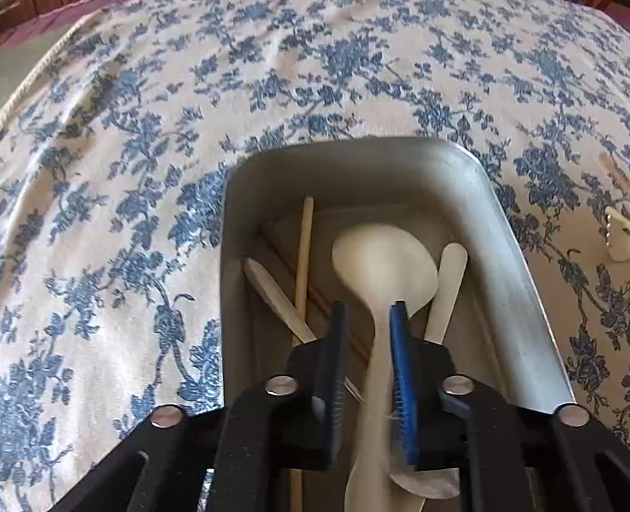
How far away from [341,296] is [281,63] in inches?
9.21

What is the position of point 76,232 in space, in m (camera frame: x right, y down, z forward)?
(-0.166, -0.012, 0.223)

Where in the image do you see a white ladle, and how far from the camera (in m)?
(379, 275), 0.166 m

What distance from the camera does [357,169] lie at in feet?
0.63

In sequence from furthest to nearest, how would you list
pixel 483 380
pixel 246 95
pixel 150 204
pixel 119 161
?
pixel 246 95 → pixel 119 161 → pixel 150 204 → pixel 483 380

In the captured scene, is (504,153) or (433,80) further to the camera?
(433,80)

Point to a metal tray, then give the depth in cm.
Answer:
(499, 225), 15.2 cm

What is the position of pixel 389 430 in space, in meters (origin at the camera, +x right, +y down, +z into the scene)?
(0.025, 0.065, 0.127)

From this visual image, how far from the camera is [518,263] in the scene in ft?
0.45

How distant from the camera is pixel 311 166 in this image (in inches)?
7.41

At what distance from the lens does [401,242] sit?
176 millimetres

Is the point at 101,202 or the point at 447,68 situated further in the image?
the point at 447,68

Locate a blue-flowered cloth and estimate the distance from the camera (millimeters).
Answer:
(187, 108), 282 millimeters

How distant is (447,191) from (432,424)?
0.15m

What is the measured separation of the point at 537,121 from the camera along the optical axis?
0.865 feet

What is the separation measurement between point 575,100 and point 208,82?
1.164 ft

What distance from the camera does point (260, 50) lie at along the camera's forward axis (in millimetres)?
330

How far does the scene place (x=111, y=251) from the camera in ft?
0.70

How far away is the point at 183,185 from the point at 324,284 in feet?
0.39

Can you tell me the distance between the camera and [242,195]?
17.6 centimetres
